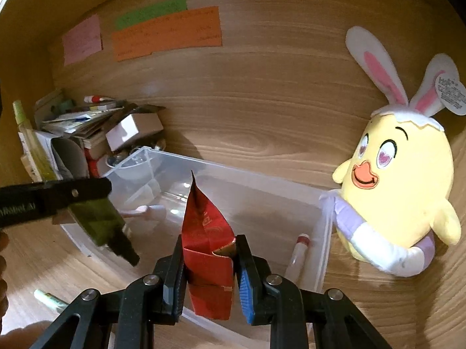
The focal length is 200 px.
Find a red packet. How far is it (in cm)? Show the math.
Location: (208, 238)
Edges: (182, 246), (234, 246)
Apparent size = 234 - 182 = 52 px
Real size ~ 2.5 cm
Depth = focal length * real size / apparent size = 200 * 2.5 / 52 = 9.6 cm
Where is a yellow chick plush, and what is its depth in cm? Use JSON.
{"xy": [382, 232], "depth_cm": 12.8}
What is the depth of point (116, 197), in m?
0.258
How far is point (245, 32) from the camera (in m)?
0.207
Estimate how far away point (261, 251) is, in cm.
22.6
